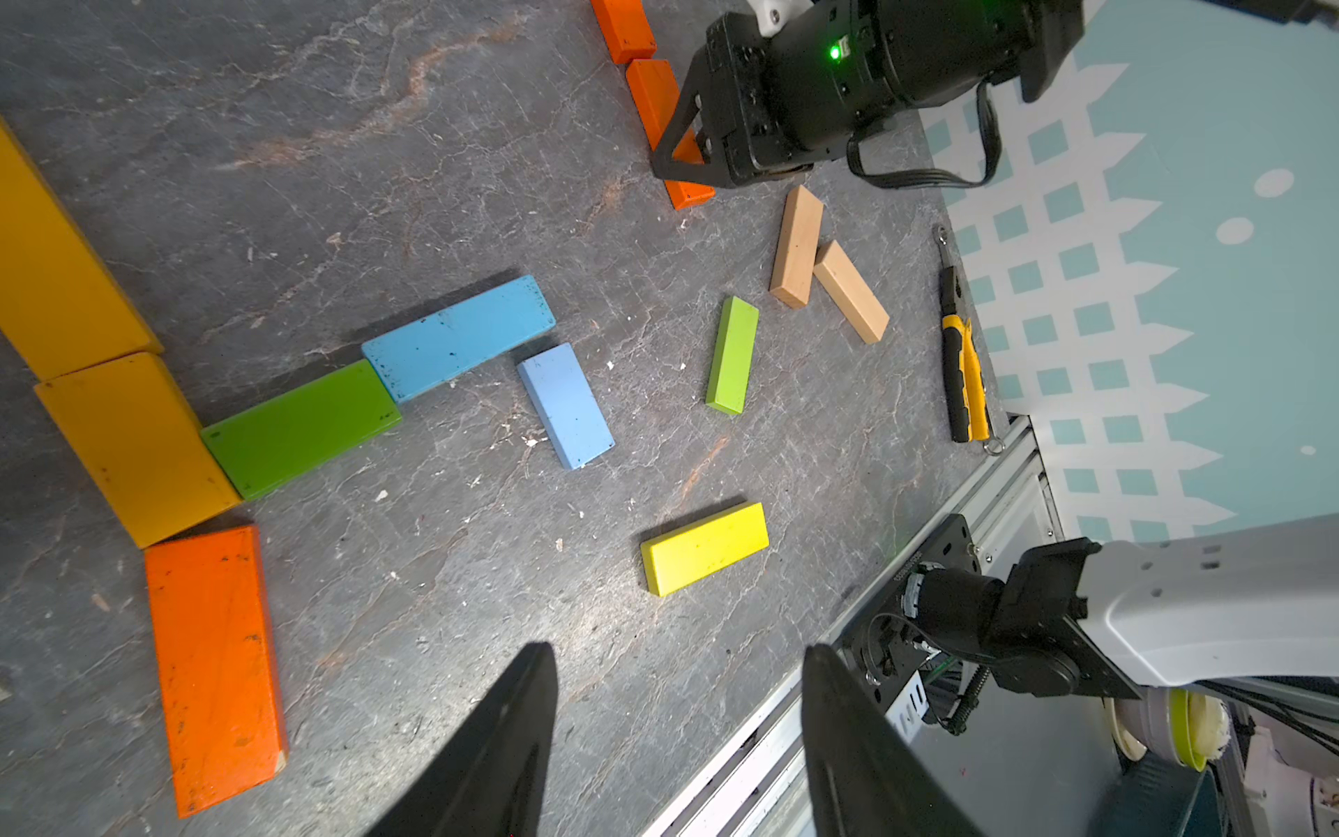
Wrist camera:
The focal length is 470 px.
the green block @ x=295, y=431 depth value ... 188 millimeters
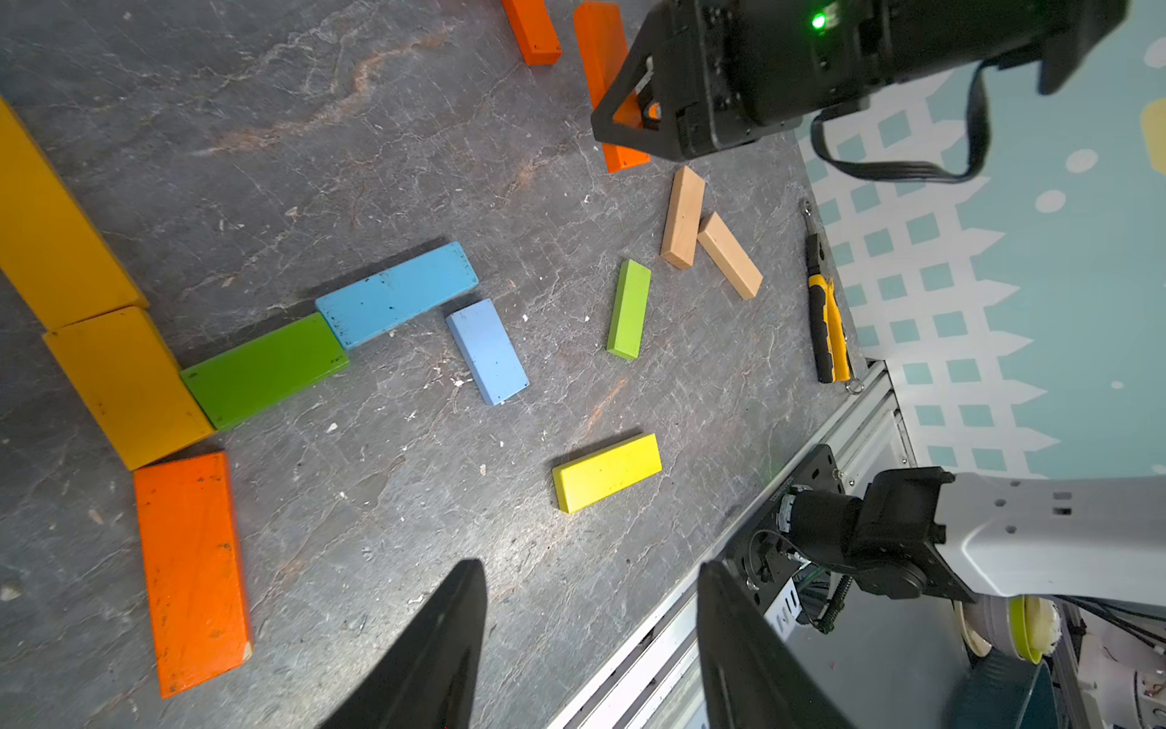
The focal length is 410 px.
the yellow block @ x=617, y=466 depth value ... 300 millimeters
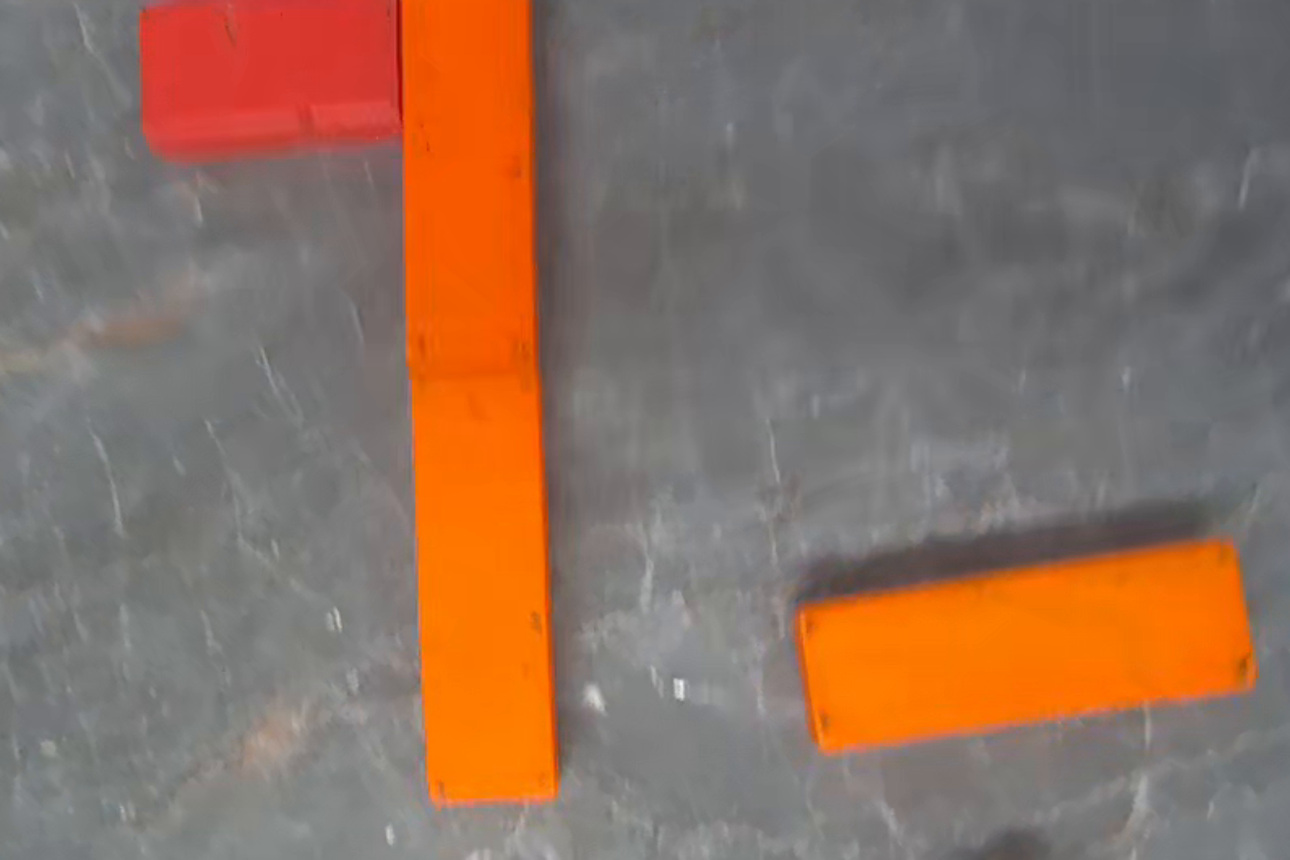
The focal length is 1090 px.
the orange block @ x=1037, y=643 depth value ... 231 millimeters
